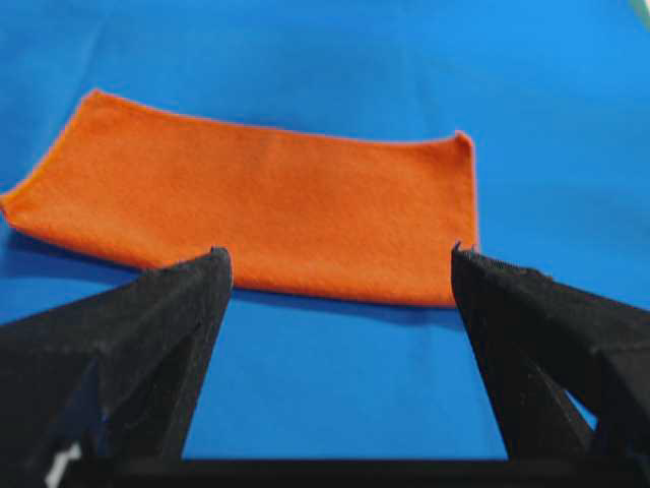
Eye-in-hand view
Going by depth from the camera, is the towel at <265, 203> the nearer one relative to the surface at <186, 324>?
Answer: no
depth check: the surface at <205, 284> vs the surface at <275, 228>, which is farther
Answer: surface at <275, 228>
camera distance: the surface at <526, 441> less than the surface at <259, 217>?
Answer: yes
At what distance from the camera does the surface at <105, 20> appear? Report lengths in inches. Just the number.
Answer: 23.1
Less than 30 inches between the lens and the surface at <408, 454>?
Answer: yes
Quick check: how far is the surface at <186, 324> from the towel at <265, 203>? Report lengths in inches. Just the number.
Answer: 12.1
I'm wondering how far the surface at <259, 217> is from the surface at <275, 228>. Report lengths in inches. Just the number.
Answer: 0.6
